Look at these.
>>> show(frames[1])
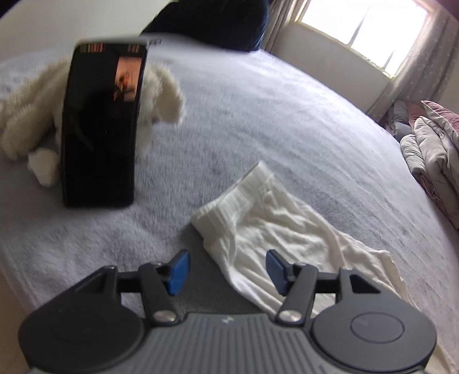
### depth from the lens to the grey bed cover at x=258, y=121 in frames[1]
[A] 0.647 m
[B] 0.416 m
[B] 0.416 m

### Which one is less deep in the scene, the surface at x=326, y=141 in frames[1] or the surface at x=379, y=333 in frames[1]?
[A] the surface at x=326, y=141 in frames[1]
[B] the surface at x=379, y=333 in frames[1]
[B] the surface at x=379, y=333 in frames[1]

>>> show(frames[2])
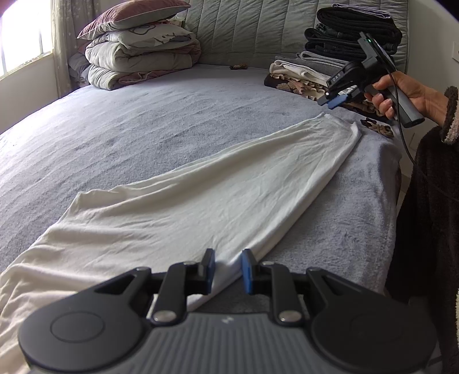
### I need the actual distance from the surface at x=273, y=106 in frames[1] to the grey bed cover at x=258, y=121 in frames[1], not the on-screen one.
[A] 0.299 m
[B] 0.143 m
[B] 0.143 m

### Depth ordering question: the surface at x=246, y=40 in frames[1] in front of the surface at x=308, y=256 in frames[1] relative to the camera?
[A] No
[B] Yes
[A] No

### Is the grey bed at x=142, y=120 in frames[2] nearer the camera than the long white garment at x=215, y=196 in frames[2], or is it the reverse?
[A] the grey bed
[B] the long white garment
[B] the long white garment

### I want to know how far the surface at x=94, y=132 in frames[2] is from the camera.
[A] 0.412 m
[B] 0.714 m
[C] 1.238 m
[A] 0.412 m

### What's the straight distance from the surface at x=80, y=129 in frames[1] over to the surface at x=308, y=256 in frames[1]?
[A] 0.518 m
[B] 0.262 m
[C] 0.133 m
[B] 0.262 m

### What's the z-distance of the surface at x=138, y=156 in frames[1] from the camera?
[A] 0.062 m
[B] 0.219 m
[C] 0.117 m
[B] 0.219 m

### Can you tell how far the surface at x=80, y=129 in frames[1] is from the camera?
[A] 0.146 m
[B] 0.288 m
[A] 0.146 m

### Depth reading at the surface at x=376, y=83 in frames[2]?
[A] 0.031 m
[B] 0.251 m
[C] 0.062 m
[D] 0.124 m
[B] 0.251 m

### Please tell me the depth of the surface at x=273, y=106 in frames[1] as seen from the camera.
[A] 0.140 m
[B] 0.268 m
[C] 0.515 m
[C] 0.515 m

